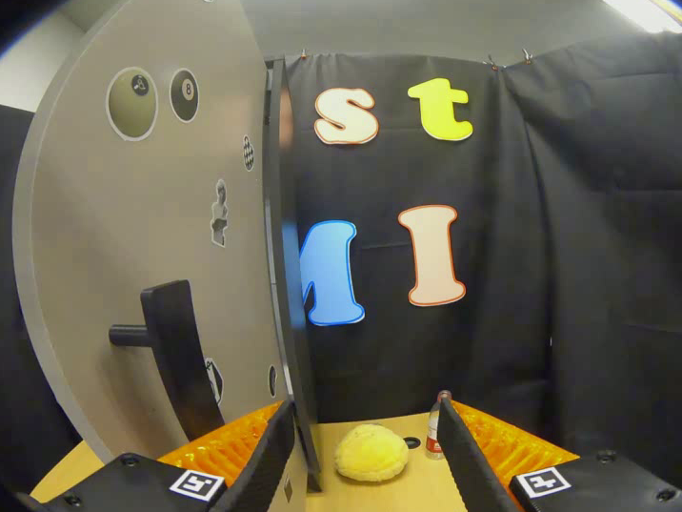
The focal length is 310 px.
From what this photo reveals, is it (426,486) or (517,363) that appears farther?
(517,363)

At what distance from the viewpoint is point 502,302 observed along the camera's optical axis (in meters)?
0.814

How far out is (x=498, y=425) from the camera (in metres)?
0.104

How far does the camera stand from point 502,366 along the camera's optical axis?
32.28 inches

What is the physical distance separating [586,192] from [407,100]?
0.608 m

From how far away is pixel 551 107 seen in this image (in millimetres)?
643

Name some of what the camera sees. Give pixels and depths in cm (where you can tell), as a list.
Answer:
- small bottle [431, 438]
- dark handle [176, 356]
- yellow fluffy slipper [371, 453]: 55.1 cm

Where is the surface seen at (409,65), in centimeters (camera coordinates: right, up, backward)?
(20.2, 73.2, -80.7)

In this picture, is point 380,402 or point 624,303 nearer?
point 624,303

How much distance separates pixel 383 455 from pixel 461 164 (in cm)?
90.9

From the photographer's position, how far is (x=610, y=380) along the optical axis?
523mm

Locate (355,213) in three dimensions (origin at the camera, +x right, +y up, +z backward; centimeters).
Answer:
(4.0, 13.7, -85.0)

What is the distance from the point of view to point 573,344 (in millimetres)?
633

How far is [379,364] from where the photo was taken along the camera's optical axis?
871 mm

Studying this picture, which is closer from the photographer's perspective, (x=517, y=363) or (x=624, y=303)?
(x=624, y=303)

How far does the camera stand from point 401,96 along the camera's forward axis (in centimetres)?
81.8

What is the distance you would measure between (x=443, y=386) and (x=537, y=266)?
527 mm

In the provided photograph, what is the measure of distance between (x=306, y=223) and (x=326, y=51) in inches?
27.99
